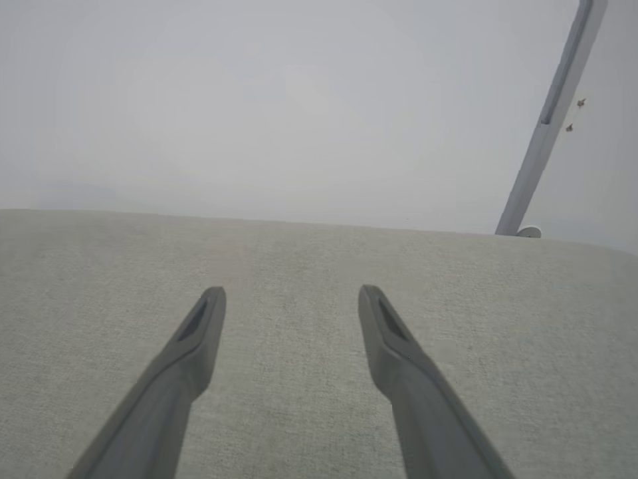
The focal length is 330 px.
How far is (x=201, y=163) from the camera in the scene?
22.00 inches

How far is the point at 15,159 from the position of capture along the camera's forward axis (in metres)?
0.562

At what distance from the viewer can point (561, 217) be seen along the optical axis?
2.073 ft

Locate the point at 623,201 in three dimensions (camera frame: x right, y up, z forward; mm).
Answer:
(533, 67, 610)

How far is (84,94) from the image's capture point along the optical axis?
0.497 meters

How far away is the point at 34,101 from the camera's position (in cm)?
50.4

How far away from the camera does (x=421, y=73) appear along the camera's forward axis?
0.477 meters

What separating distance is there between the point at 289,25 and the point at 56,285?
1.425 ft

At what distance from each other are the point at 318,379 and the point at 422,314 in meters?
0.114

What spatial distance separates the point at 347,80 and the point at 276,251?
287 millimetres

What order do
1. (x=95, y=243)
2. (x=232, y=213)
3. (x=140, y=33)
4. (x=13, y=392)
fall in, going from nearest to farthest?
1. (x=13, y=392)
2. (x=95, y=243)
3. (x=140, y=33)
4. (x=232, y=213)

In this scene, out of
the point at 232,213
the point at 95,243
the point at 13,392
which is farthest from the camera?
the point at 232,213

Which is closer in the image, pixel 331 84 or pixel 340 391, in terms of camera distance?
pixel 340 391

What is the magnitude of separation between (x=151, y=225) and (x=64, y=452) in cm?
27.4

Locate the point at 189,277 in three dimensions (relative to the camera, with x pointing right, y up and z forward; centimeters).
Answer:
(-13.1, -3.9, 31.8)

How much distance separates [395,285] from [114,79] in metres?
0.522

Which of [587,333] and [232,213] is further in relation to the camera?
[232,213]

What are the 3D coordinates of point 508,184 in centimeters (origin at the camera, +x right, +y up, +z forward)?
(31.0, 9.0, 56.8)

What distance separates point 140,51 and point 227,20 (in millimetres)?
144

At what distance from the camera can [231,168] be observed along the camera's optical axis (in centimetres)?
56.4

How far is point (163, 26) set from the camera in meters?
0.443

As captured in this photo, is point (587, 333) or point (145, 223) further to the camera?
point (145, 223)

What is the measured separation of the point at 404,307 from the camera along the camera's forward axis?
0.992 ft
